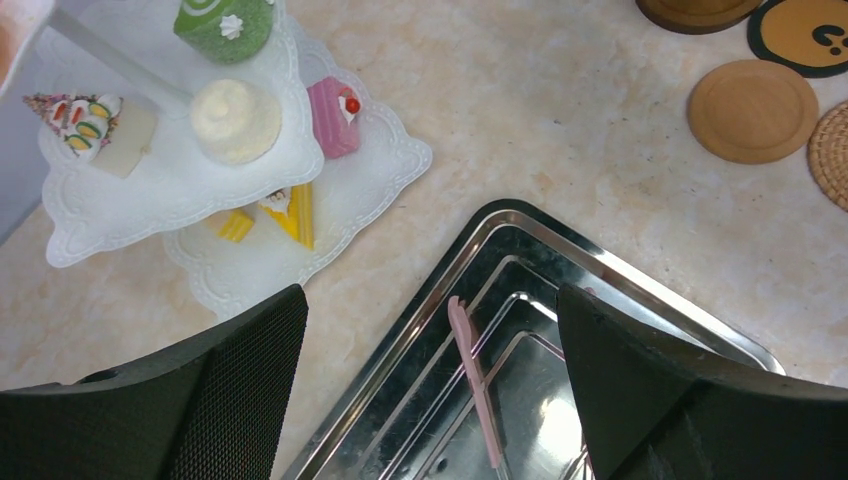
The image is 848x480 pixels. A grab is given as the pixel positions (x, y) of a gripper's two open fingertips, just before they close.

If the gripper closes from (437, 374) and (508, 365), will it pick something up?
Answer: Yes

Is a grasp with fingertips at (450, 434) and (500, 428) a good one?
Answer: No

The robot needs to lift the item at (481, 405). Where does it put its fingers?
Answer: [[454, 374], [491, 365]]

